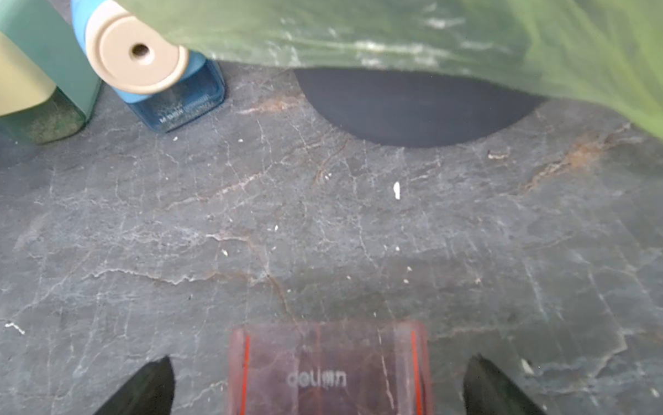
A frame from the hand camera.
Query: Distance of the spot at column 1, row 29 from the lens?
Result: I'd estimate 19.4 centimetres.
Query: Give the depth of the spot at column 19, row 217 relative to the camera.
Result: Maybe 22.8 centimetres.
Query: What's the z-distance of the spot at column 229, row 292 from the camera?
Result: Somewhere near 17.8 centimetres.
Query: What's the depth to the spot at column 464, row 235?
Result: Depth: 16.6 centimetres.
Query: Which of these two is further from the camera: the spot at column 294, row 164, the spot at column 579, row 336?
Result: The spot at column 294, row 164, it's more distant.
Query: What's the straight distance from the spot at column 229, row 292 over to the spot at column 19, row 217?
Result: Around 16.0 centimetres, point to point.
Query: dist the spot at column 464, row 235 to the spot at column 579, row 336?
Result: About 5.1 centimetres, straight-line.
Query: How far off is the spot at column 419, row 186 from whoever took this picture?
Result: Around 18.1 centimetres.
